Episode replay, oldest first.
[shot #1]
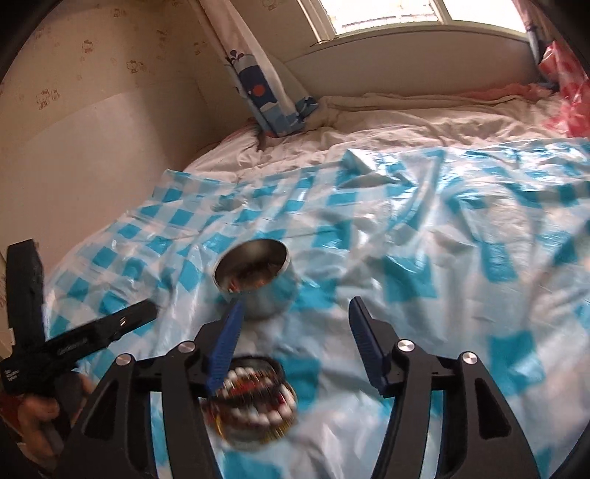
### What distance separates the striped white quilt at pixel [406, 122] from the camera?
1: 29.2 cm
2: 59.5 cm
2

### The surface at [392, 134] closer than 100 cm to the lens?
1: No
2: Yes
2

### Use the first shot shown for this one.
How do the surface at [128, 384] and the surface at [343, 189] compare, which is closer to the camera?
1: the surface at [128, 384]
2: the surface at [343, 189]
1

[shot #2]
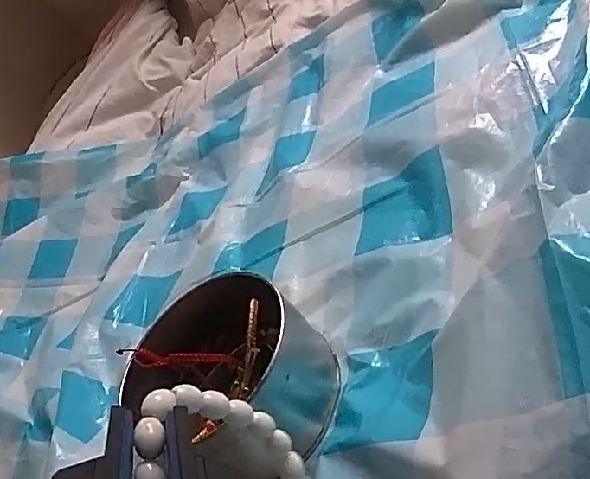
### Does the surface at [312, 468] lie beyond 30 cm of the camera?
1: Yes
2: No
2

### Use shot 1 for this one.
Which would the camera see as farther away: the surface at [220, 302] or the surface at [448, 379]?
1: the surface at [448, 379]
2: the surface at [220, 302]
2

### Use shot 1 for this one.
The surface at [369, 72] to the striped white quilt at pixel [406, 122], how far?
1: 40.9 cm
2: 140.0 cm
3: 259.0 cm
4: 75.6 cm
1

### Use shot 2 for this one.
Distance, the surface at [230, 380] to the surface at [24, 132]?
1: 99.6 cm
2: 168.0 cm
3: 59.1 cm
1

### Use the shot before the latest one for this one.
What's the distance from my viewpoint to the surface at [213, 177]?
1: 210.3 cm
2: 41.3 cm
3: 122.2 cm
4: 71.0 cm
4

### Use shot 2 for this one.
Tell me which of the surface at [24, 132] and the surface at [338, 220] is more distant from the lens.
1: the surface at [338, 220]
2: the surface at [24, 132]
2

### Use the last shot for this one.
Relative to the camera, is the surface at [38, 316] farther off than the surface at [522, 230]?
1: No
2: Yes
2

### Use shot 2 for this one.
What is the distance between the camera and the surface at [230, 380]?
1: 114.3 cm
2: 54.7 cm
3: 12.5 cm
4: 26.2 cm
4

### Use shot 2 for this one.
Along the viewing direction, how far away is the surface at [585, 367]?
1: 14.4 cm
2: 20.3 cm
1

